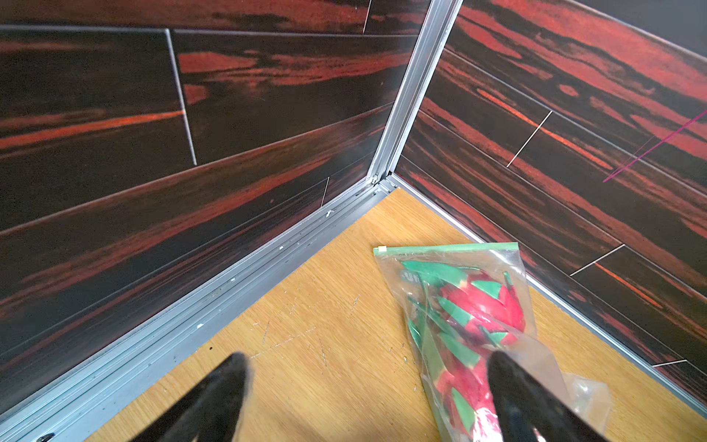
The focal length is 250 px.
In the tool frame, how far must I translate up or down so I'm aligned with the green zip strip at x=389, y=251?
14.3cm down

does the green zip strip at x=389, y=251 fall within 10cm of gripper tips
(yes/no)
no

